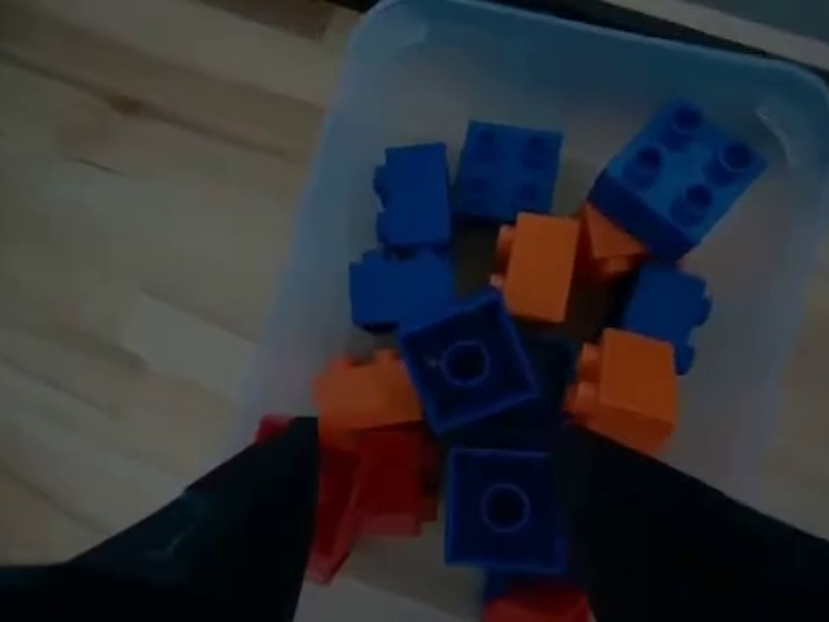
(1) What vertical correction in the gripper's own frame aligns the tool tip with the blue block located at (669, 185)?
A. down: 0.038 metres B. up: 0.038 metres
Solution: B
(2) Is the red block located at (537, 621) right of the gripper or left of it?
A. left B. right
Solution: B
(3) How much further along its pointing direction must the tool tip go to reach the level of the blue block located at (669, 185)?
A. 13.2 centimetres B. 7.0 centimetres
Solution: B
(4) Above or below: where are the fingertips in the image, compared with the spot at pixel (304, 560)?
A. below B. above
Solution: B
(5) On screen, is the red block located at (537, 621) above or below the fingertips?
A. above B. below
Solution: B
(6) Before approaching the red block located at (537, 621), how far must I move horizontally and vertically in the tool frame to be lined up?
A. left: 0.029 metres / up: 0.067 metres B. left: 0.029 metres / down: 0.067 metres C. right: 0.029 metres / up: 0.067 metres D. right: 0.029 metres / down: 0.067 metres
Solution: D
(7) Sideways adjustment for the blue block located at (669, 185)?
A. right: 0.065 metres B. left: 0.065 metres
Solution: A
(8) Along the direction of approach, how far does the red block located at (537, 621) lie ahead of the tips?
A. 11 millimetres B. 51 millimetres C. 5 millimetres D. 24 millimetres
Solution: D
